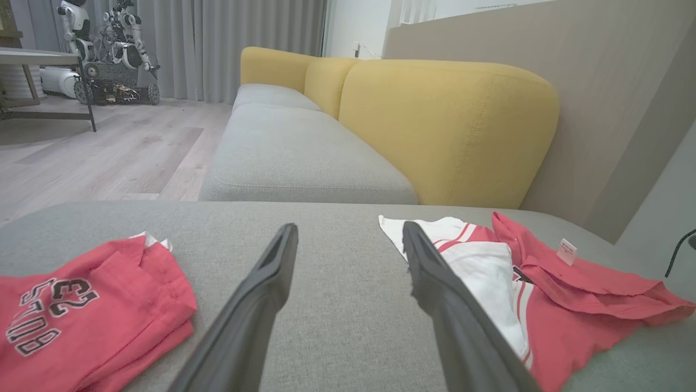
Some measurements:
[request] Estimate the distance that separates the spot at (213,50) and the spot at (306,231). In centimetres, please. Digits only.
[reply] 352.4
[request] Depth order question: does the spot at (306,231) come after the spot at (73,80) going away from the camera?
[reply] No.
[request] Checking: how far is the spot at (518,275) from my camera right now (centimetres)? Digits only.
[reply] 30.9
